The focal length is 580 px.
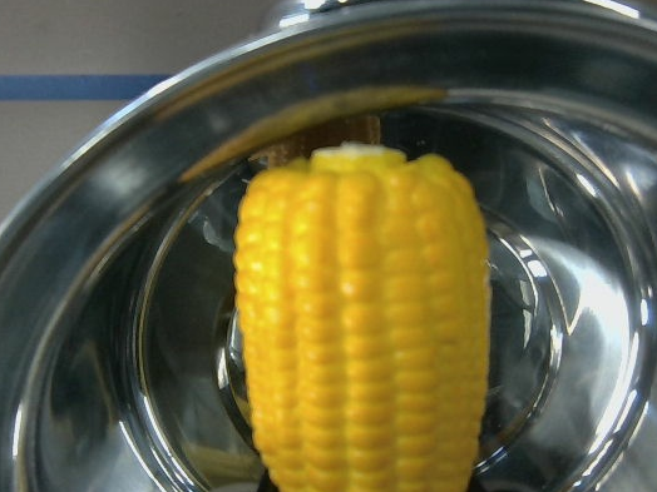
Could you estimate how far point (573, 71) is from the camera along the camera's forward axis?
0.387 ft

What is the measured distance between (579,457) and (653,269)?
3.22 inches

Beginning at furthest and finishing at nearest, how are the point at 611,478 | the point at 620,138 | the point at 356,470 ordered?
the point at 611,478
the point at 620,138
the point at 356,470

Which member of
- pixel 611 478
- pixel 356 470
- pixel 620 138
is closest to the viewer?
pixel 356 470

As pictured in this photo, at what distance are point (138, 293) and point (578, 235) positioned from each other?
0.503ft

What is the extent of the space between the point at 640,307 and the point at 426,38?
14.3 cm

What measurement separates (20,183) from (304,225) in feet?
0.606

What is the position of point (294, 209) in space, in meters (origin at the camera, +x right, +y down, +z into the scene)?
(-0.007, -0.007, 0.111)

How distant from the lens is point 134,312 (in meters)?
0.192

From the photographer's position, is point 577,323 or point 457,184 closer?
point 457,184

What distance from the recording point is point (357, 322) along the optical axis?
0.358 feet

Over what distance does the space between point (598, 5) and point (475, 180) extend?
94 millimetres

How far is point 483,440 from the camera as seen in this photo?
9.33 inches

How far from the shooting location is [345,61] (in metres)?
0.109

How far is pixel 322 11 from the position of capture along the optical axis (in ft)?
0.343

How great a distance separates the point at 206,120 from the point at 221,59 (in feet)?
0.040

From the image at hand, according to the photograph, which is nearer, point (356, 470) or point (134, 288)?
point (356, 470)

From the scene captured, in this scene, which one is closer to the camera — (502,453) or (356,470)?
(356,470)

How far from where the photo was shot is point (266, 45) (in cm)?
10.3

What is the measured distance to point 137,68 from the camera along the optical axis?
9.06 inches

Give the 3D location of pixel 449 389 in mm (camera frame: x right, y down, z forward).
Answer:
(24, 28, 114)

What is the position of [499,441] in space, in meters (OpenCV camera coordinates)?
(0.069, 0.079, 0.235)

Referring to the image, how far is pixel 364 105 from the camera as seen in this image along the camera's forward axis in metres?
0.117
